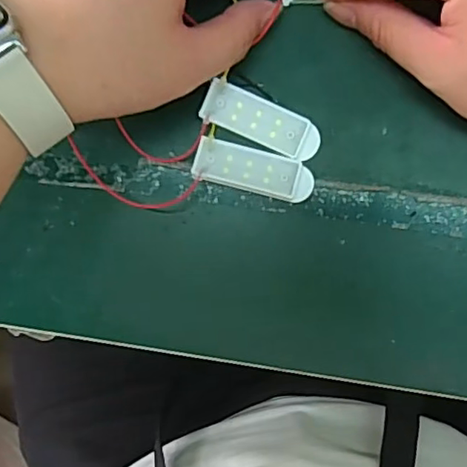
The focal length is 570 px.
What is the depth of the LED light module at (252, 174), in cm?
28.1
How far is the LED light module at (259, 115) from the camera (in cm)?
27.8
